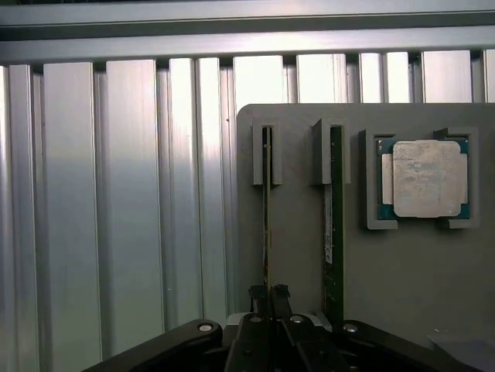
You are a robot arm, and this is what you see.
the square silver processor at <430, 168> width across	4.2 centimetres
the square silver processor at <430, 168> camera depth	16.8 centimetres
